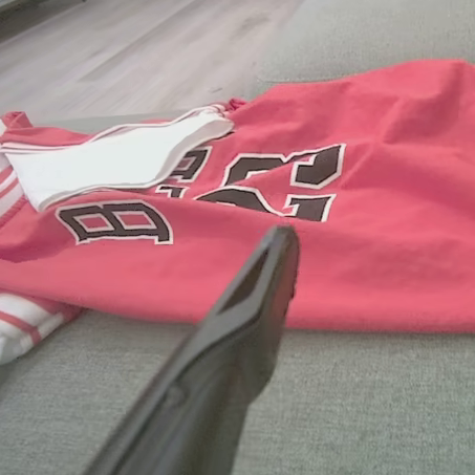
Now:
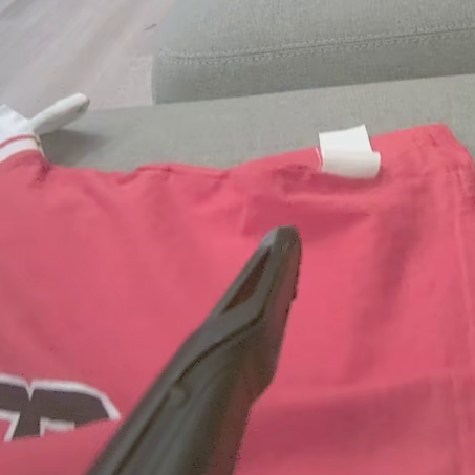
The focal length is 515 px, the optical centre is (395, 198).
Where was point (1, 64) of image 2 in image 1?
[84, 115]
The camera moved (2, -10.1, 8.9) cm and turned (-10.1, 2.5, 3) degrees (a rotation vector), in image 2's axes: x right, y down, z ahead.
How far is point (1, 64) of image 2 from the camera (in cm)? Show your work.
In image 1: (84, 115)
Lens distortion: too large to triangulate
Depth ≈ 125.9 cm
